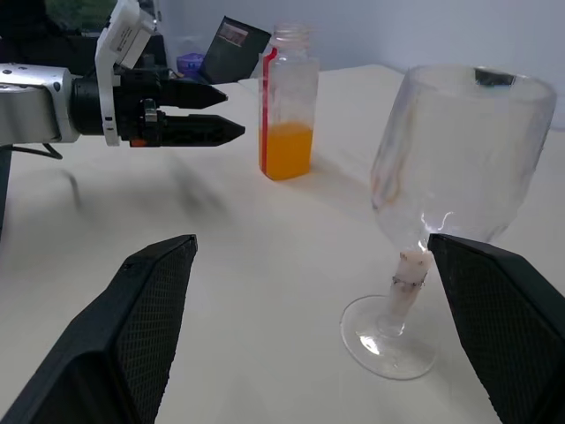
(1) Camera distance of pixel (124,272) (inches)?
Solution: 2.9 inches
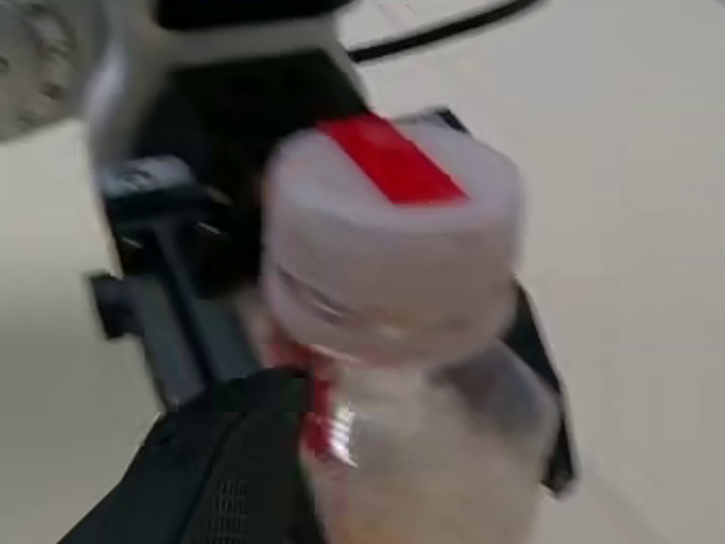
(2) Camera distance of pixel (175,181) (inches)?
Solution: 6.8 inches
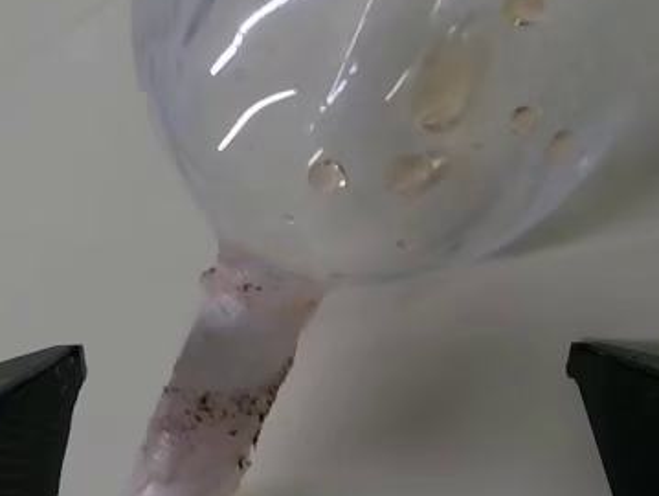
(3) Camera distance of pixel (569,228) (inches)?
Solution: 4.9 inches
